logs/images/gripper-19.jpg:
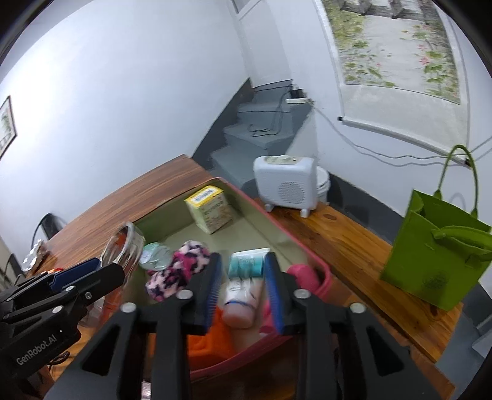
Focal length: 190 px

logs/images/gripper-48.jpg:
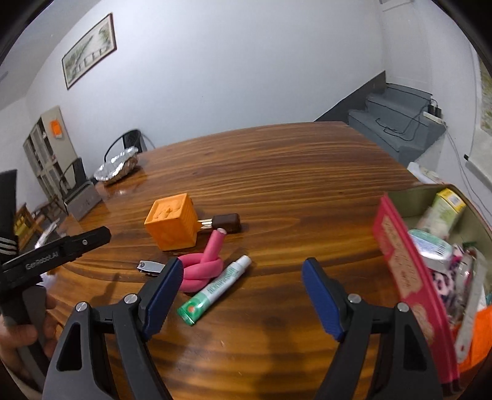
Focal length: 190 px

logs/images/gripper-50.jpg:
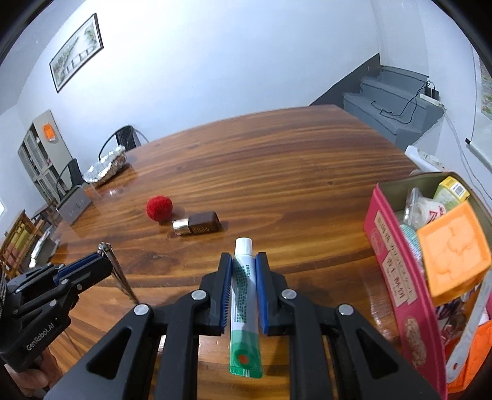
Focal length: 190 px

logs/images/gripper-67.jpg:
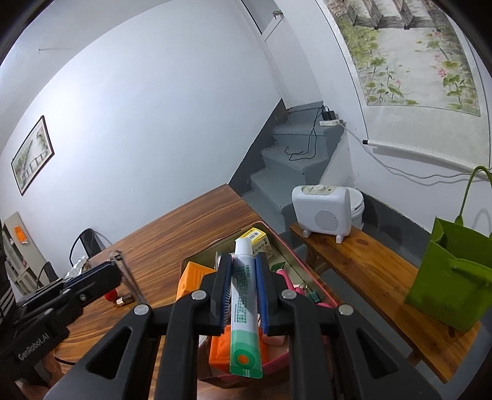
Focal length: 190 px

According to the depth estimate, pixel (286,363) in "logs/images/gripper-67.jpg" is sixteen centimetres from the camera.
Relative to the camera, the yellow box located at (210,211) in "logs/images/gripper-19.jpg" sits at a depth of twenty-seven centimetres.
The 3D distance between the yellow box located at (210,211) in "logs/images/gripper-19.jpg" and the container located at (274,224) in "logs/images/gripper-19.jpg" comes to eleven centimetres.
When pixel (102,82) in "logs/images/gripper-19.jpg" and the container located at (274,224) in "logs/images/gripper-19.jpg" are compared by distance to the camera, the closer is the container located at (274,224) in "logs/images/gripper-19.jpg".
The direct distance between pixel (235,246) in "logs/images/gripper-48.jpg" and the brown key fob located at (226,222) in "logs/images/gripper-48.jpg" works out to three centimetres.
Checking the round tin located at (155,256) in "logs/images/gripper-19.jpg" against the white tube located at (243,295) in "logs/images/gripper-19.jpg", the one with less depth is the white tube.
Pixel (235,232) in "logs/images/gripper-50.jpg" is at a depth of twenty-three centimetres.
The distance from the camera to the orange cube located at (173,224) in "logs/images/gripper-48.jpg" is twenty-two centimetres.
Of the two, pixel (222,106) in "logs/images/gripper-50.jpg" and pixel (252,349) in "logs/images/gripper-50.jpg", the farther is pixel (222,106) in "logs/images/gripper-50.jpg".
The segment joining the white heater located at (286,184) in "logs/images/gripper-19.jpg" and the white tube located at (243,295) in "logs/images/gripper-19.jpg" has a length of fifty-seven centimetres.
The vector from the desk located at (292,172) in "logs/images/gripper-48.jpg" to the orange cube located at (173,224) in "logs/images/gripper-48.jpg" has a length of twenty-four centimetres.
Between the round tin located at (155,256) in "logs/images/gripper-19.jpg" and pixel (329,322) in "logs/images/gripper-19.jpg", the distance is nineteen centimetres.
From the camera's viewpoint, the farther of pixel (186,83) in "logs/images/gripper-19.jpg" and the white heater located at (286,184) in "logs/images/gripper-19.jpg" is pixel (186,83) in "logs/images/gripper-19.jpg".
